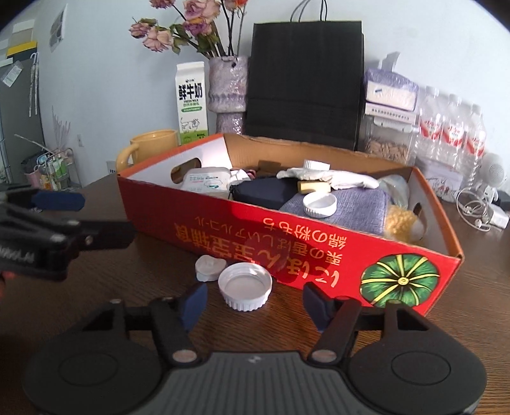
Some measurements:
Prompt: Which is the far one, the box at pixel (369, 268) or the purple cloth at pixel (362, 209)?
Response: the purple cloth

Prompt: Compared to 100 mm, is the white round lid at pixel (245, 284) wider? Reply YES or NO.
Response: NO

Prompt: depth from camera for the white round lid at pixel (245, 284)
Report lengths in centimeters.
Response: about 18.3 cm

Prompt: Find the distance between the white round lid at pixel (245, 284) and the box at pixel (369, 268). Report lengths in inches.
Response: about 3.7 in

